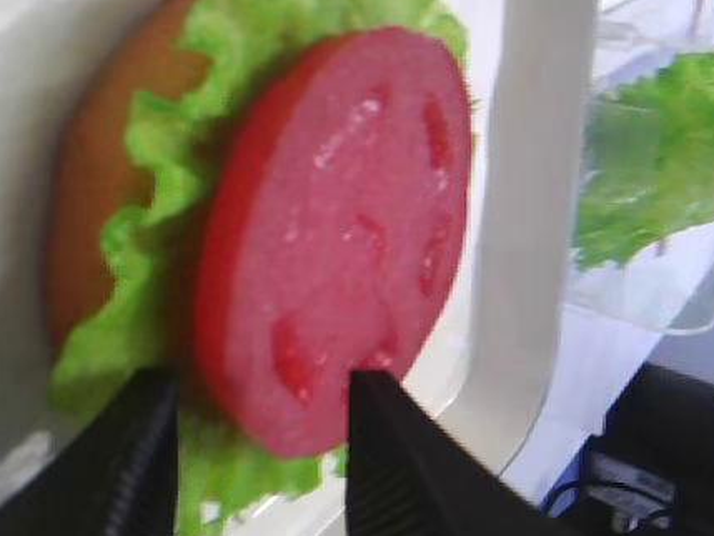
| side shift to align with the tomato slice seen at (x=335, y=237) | 1 centimetre to the right |
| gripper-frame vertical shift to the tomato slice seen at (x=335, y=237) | 2 centimetres up |
